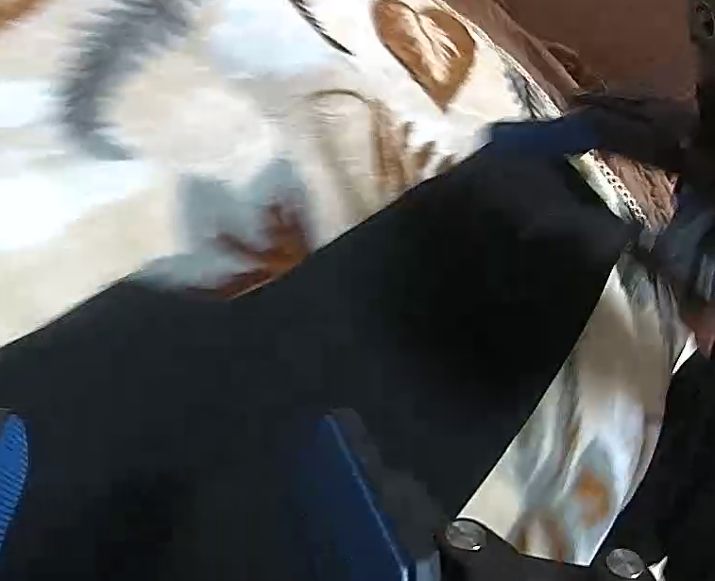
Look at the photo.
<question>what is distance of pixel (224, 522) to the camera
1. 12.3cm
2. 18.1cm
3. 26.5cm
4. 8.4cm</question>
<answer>2. 18.1cm</answer>
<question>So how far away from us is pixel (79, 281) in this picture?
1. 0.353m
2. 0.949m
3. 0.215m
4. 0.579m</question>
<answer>3. 0.215m</answer>
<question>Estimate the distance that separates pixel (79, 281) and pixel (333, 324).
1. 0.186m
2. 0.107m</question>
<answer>2. 0.107m</answer>
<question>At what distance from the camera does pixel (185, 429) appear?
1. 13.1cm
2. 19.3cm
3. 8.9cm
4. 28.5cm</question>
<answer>2. 19.3cm</answer>
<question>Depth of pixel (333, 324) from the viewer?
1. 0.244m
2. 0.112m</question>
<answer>1. 0.244m</answer>
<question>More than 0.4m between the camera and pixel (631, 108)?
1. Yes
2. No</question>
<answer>2. No</answer>
